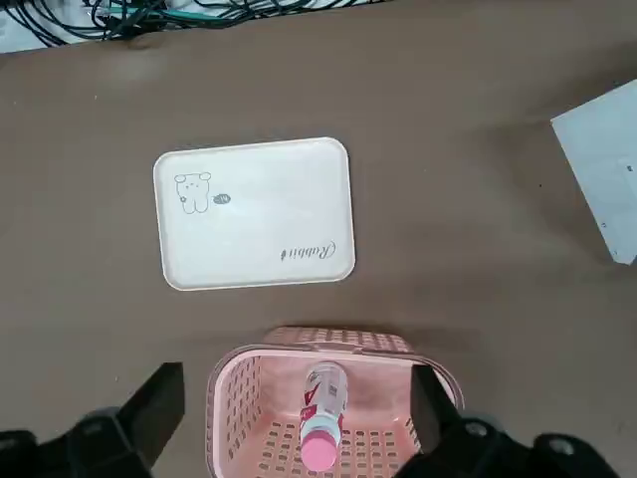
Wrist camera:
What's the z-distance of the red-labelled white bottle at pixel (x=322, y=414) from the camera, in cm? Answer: 45.4
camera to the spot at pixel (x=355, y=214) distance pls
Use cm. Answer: 60.3
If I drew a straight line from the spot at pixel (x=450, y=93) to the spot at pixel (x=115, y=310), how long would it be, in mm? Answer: 638
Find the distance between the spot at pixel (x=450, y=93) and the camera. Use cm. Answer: 58.1
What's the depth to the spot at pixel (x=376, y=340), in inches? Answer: 21.3
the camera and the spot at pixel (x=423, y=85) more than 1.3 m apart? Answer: no
